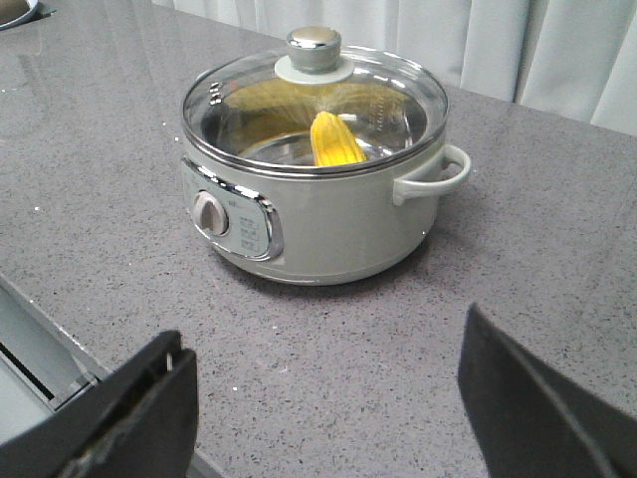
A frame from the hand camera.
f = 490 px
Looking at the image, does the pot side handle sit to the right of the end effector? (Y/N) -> Y
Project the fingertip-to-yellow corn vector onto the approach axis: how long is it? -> That'd be 36.4 cm.
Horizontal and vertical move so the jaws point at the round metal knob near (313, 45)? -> That's 0.7 cm left and 6.9 cm up.
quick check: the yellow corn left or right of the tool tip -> That's right.
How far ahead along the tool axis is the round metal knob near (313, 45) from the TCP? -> The round metal knob near (313, 45): 32.6 cm.
